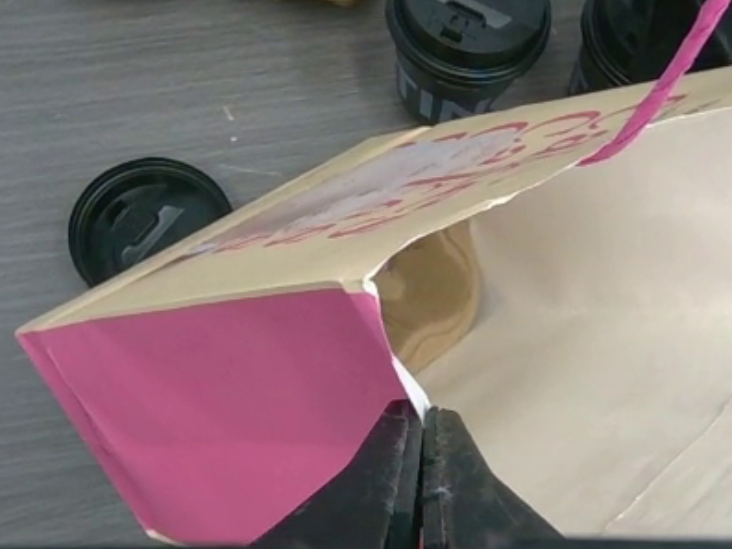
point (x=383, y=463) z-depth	11.0 centimeters
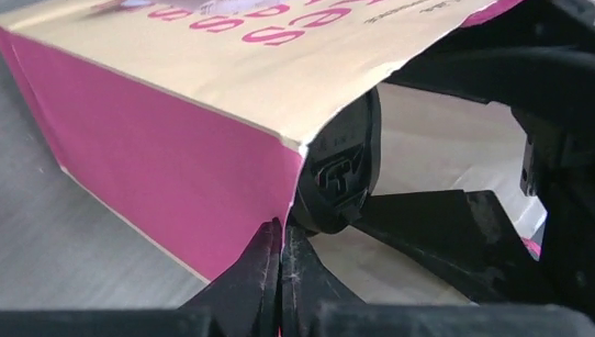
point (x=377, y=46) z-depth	14.8 centimeters
